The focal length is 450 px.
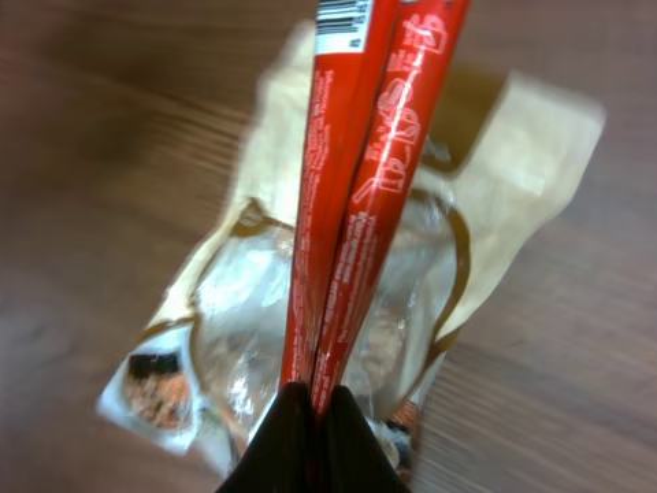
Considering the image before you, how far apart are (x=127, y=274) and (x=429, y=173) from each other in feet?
0.577

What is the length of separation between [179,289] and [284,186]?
0.237 feet

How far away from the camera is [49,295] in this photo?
26.8 cm

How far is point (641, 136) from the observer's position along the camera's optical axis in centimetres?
18.3

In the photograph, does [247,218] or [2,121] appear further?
[2,121]

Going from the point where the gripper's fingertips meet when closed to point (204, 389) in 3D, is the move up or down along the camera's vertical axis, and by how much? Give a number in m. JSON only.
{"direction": "down", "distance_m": 0.030}

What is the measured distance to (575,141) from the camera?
0.189 meters

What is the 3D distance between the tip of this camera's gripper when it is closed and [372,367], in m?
0.099

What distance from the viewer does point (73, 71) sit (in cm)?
28.2

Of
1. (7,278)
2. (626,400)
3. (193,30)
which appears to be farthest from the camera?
(7,278)

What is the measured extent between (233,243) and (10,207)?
182 mm

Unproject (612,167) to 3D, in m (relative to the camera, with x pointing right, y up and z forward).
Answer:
(0.118, 0.033, 0.185)

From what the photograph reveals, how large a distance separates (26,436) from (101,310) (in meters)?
0.092

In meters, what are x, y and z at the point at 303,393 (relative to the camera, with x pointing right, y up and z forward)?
(-0.005, -0.028, 0.086)

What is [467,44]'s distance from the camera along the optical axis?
0.683ft

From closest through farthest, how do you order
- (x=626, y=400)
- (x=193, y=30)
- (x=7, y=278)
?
(x=626, y=400) → (x=193, y=30) → (x=7, y=278)

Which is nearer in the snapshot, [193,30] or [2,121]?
[193,30]

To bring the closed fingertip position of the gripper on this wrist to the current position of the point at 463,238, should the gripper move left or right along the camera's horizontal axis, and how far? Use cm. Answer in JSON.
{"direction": "right", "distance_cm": 6.0}

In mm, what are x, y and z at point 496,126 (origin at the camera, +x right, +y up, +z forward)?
(71, 51, 188)

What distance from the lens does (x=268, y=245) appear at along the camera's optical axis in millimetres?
204

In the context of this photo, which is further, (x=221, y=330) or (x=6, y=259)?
(x=6, y=259)

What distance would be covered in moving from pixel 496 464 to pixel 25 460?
26.5 cm

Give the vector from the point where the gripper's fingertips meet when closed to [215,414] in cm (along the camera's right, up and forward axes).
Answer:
(-4.8, -4.0, 10.1)

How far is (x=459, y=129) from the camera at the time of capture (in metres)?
0.190

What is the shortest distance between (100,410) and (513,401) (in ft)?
0.715

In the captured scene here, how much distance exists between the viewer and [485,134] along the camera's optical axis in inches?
7.36

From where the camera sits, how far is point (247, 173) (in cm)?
23.1
